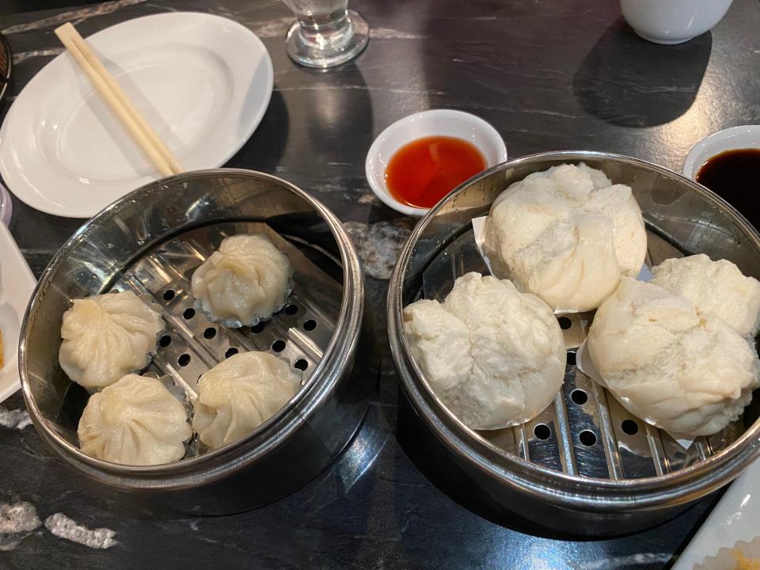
The metal steamer basket at (x=196, y=343) is roughly 18 centimeters across.
Side to side, the width of the white ceramic bowl at (x=424, y=130) is about 8 centimeters.
Measured from the camera, the stainless steel rim at (x=261, y=435) is 32 centimeters away.
The physical width of the stainless steel rim at (x=261, y=435) comes out to 15 centimeters.
To fit around the steamed white bun at (x=488, y=351), the fingers should spread 7 centimeters.
